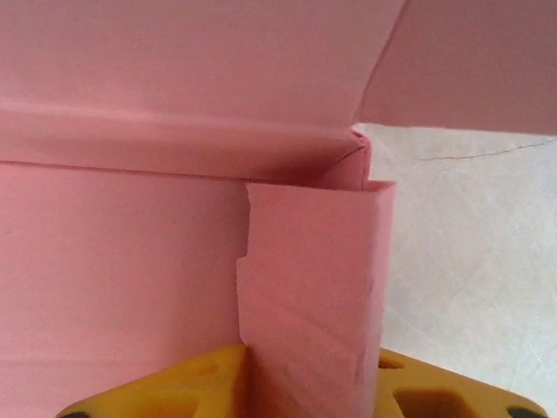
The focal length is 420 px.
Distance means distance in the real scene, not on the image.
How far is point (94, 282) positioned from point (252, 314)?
0.038 meters

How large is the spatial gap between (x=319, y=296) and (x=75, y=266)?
0.061 m

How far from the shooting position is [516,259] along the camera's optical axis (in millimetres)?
121

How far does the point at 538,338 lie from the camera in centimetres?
12.6

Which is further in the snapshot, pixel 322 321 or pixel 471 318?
pixel 471 318

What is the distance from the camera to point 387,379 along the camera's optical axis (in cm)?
7.2

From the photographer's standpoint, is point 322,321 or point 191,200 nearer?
point 322,321

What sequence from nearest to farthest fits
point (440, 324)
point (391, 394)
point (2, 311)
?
point (391, 394) < point (2, 311) < point (440, 324)

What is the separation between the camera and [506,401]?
6.4cm

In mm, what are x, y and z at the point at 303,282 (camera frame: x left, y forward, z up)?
(-4, 73, -13)

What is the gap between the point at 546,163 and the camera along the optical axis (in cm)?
12.0

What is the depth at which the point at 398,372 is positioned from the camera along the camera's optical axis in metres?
0.074

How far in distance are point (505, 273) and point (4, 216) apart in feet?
0.430

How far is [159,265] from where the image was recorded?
0.333 ft

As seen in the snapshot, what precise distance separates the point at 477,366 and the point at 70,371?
0.361 feet

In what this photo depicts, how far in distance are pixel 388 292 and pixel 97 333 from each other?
0.074 meters

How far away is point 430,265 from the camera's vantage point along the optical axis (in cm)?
11.6

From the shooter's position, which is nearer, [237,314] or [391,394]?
[391,394]

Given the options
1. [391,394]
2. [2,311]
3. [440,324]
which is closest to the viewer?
[391,394]

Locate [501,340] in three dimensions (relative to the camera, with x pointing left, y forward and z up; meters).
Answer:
(-0.066, 0.123, -0.039)

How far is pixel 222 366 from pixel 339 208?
0.039 m

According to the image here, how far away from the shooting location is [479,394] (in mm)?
66

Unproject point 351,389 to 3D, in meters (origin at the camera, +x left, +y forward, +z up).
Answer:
(-0.011, 0.061, -0.026)
